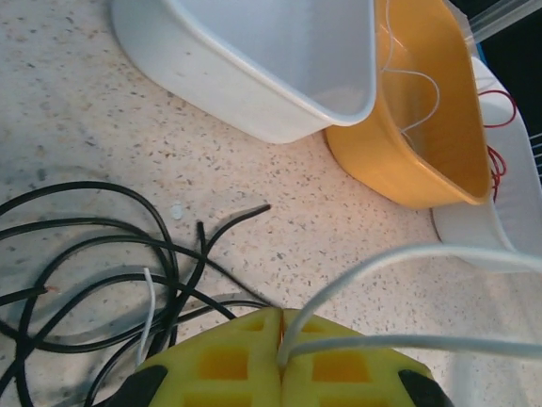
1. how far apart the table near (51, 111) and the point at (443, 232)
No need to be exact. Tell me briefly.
roughly 344 millimetres
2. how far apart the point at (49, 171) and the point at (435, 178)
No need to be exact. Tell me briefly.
roughly 237 millimetres
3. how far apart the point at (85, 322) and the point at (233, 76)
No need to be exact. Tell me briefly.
roughly 128 millimetres
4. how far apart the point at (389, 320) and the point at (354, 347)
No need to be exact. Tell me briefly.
roughly 237 millimetres
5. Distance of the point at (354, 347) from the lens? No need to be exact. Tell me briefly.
Maybe 70 millimetres.
